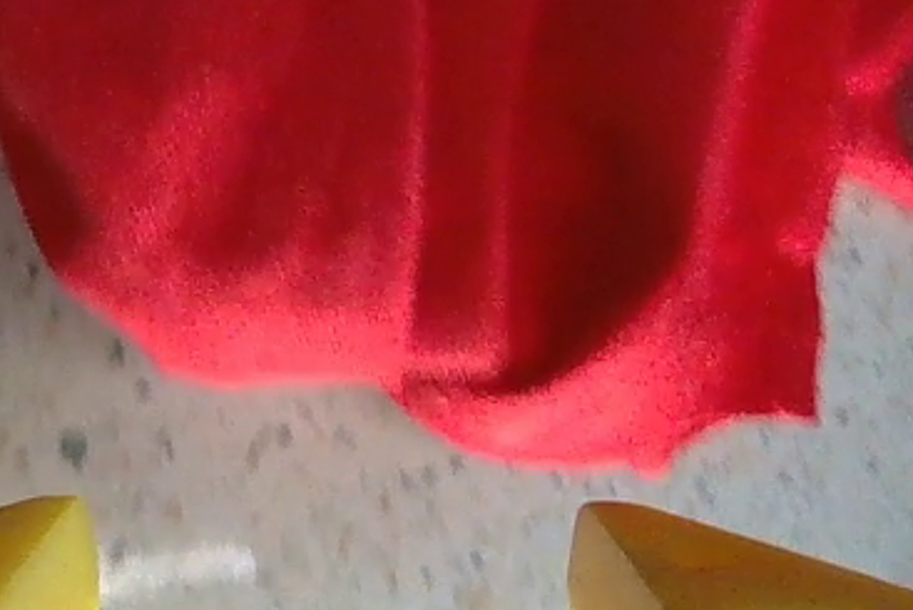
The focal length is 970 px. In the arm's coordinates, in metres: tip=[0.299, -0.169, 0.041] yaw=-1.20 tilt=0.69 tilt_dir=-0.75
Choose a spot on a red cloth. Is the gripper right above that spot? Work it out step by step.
Red cloth: pixel (548, 110)
Spot straight below the gripper: (185, 440)
Offset right in the picture ≈ 0.040 m
Offset up in the picture ≈ 0.038 m
Picture right, in the arm's axes = (cos(yaw), sin(yaw)) = (cos(-1.20), sin(-1.20)) = (0.362, -0.932)
Picture up, in the arm's axes = (-sin(yaw), cos(yaw)) = (0.932, 0.362)
Move = offset right × picture right + offset up × picture up = 0.040 × (0.362, -0.932) + 0.038 × (0.932, 0.362) = (0.050, -0.024) m
Goal = tip + move = (0.299, -0.169) + (0.050, -0.024) = (0.349, -0.193) m
Distance to move = √(0.050² + (-0.024)²) = 0.055 m
Lined up (within 0.02 m)? 0.055 ≥ 0.02, so no
